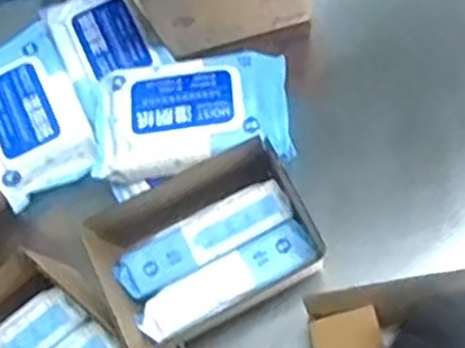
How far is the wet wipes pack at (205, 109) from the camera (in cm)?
68.3
